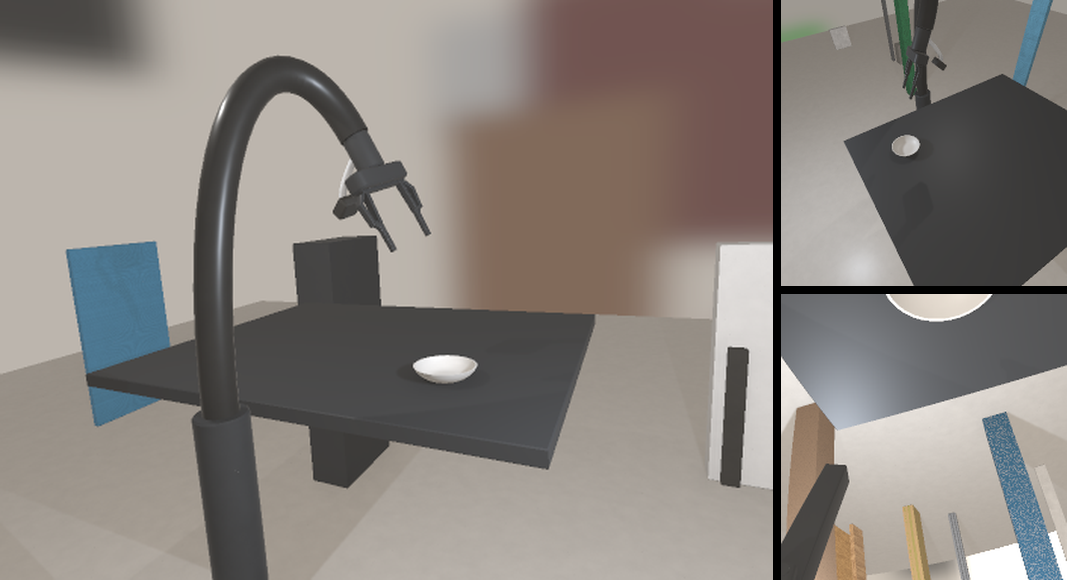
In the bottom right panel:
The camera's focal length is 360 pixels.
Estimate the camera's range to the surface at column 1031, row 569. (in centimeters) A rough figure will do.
152 cm
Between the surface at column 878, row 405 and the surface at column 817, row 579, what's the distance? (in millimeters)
1012 mm
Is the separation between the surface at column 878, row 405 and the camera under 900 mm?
Yes
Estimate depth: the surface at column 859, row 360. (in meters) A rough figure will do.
0.43 m
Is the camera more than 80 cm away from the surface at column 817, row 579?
Yes
